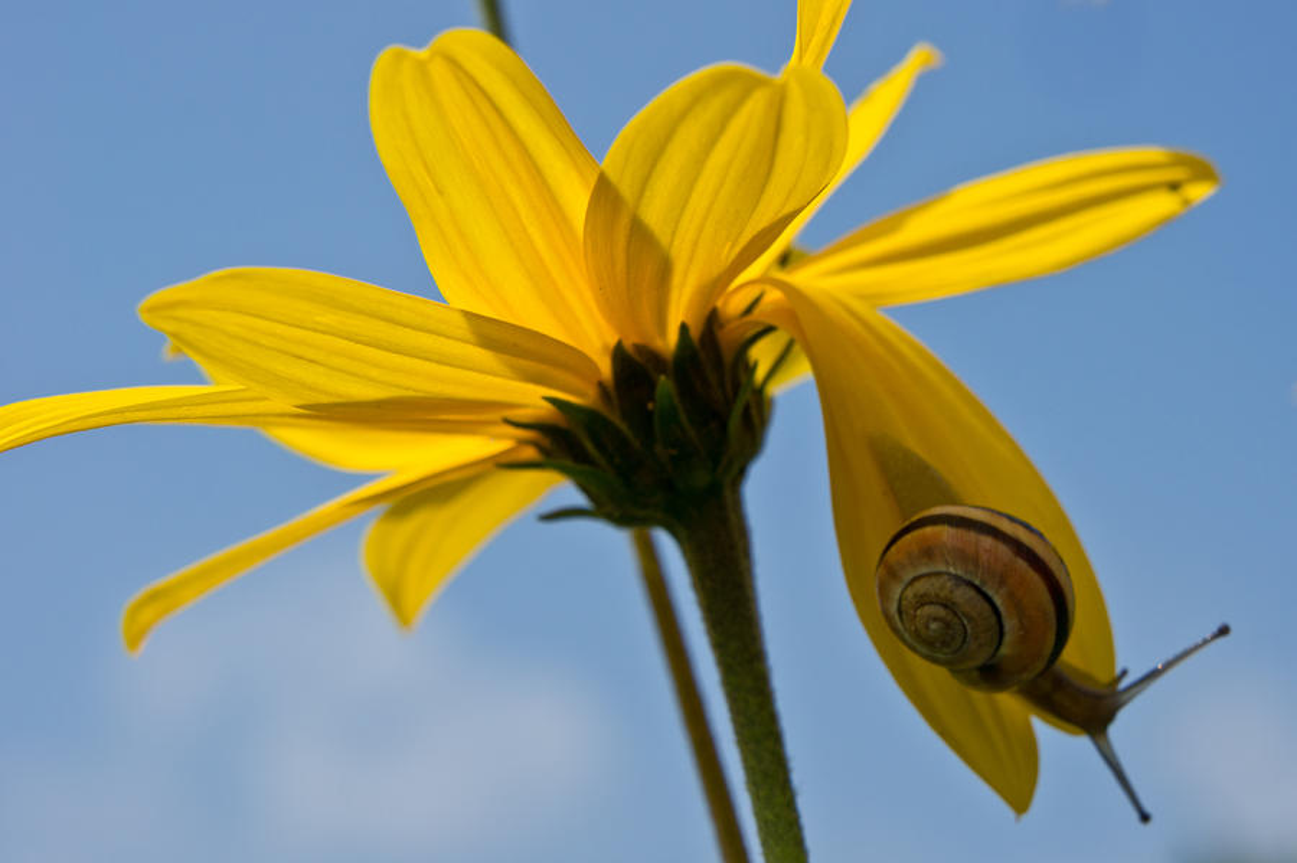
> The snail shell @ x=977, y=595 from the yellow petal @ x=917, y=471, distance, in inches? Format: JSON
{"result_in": 0.4}
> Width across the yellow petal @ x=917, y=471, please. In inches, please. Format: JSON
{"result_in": 0.6}
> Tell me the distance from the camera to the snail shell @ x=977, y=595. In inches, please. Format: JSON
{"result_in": 6.2}
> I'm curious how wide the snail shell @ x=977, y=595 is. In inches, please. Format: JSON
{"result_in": 0.5}
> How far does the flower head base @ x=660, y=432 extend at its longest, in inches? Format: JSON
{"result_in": 0.8}
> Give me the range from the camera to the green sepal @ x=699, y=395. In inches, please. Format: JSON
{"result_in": 6.9}
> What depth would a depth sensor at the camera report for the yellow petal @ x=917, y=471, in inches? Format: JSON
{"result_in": 6.4}
